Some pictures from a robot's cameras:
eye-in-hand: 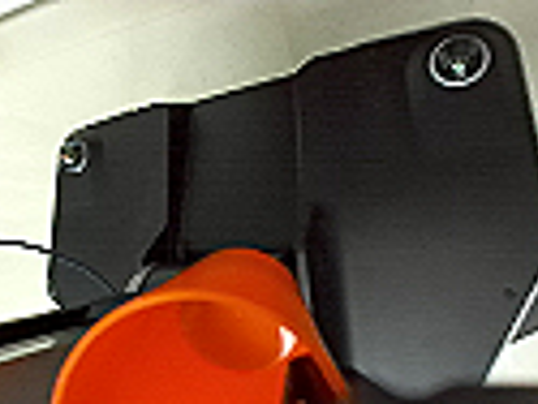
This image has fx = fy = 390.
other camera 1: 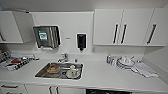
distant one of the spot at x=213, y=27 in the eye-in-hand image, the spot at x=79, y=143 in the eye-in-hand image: The spot at x=213, y=27 in the eye-in-hand image.
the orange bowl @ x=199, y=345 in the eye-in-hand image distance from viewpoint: 16.7 centimeters.
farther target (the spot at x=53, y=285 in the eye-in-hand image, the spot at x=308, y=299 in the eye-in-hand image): The spot at x=53, y=285 in the eye-in-hand image.
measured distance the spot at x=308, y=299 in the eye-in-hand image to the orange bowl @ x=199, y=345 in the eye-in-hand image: 22.4 centimeters.
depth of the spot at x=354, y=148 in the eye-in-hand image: 43.3 centimeters.
